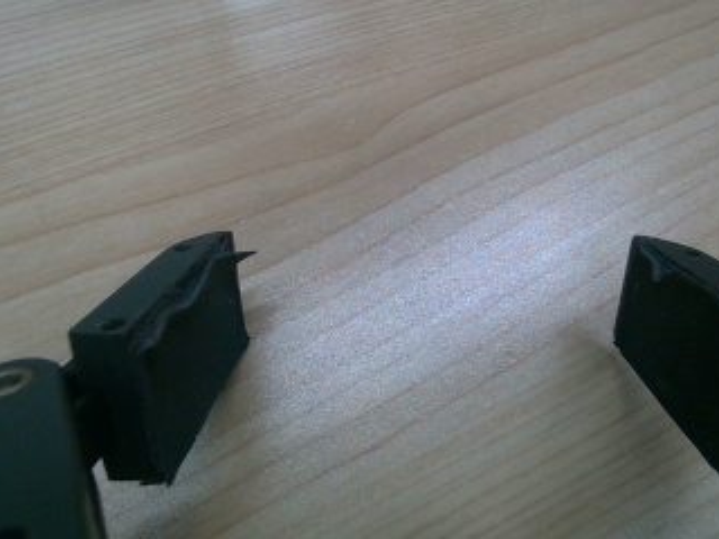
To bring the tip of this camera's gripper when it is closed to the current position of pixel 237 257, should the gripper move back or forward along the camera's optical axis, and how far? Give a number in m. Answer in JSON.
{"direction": "back", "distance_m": 0.023}

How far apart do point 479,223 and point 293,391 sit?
0.191ft

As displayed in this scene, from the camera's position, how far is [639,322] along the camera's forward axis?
0.082 m

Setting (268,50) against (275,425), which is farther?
(268,50)

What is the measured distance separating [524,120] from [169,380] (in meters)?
0.110

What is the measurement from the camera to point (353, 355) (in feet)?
0.339

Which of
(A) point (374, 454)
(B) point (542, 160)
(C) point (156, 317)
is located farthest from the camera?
(B) point (542, 160)

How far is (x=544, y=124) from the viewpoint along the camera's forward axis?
0.130 metres

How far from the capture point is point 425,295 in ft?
0.357

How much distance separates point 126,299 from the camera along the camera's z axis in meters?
0.069

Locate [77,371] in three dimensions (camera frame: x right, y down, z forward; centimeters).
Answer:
(-3.6, 1.3, 6.6)

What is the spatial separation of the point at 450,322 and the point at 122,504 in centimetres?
7.1

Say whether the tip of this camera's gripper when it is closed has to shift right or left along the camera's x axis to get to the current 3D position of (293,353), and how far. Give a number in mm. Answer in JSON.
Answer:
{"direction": "left", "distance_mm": 33}

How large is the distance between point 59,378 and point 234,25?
0.118m

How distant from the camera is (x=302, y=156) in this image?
0.413ft

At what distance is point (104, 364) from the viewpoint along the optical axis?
63mm

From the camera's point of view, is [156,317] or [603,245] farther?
[603,245]

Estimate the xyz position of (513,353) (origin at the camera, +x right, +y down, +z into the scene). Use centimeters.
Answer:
(3.3, 1.8, 10.3)

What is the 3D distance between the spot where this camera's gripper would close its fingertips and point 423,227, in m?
0.014

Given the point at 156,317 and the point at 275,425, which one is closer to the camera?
the point at 156,317

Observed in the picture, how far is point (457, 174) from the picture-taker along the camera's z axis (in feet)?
0.404

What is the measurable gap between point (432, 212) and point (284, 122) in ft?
0.153

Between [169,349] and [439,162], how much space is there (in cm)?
8.2

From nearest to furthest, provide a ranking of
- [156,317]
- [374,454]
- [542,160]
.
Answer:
[156,317] < [374,454] < [542,160]

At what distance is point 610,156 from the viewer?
4.92 inches

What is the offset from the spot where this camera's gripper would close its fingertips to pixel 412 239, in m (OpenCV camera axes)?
(-0.007, -0.009, 0.005)

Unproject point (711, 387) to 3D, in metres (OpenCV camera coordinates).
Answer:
(0.052, 0.017, 0.067)
